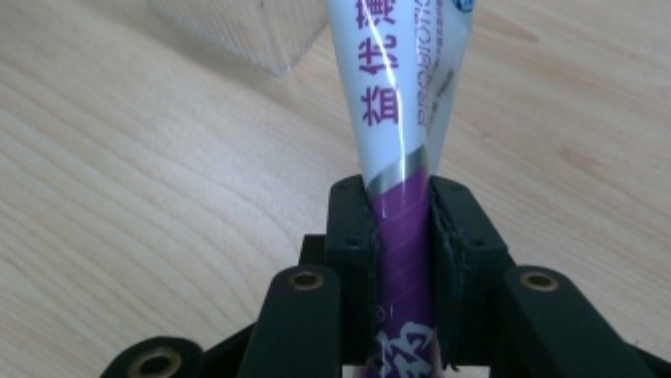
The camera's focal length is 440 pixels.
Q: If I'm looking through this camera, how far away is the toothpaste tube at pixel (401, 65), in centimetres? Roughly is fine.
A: 9cm
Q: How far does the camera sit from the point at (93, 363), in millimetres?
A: 183mm
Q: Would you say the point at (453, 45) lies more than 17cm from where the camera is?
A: nope
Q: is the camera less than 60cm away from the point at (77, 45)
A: yep
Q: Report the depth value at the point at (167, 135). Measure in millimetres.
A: 217mm
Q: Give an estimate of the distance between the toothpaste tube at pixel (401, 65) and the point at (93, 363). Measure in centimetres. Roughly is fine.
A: 18cm
